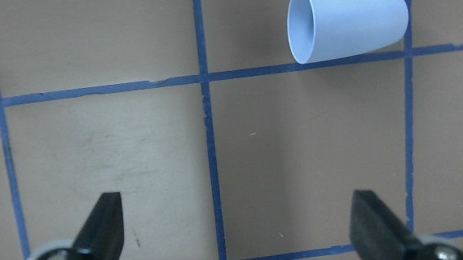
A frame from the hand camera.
**Vertically, in the tool's frame, how far is it from the tool tip's line to the cup, in centimetres?**
up by 7.5

**Is the cup rightward of where the gripper currently is? (Y/N)**
Y

**Would the hand remain short of the cup following a 46 centimetres forward move along its axis? (Y/N)**
N

